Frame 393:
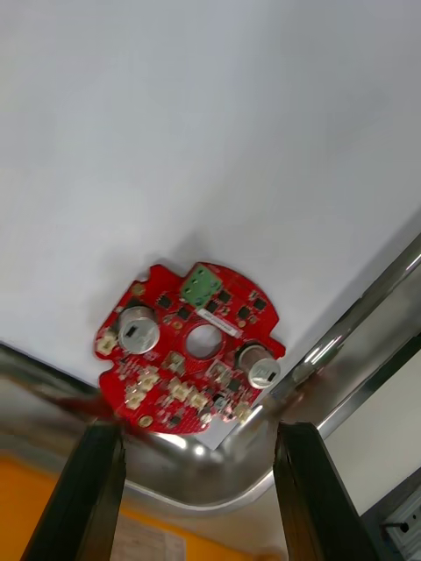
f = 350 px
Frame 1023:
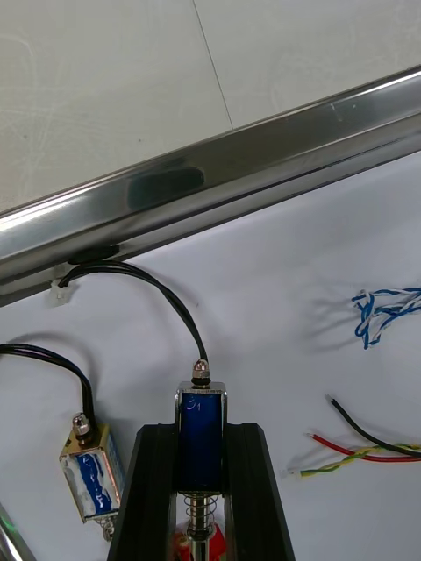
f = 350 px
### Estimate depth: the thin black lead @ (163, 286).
12.4 cm

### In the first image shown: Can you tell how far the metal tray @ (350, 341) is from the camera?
17.9 cm

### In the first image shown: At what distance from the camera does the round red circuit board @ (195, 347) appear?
17.1 cm

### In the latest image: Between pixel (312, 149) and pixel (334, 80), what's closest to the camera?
pixel (312, 149)

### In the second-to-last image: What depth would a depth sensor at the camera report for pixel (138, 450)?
17.9 cm

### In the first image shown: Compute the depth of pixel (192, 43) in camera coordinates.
12.7 cm

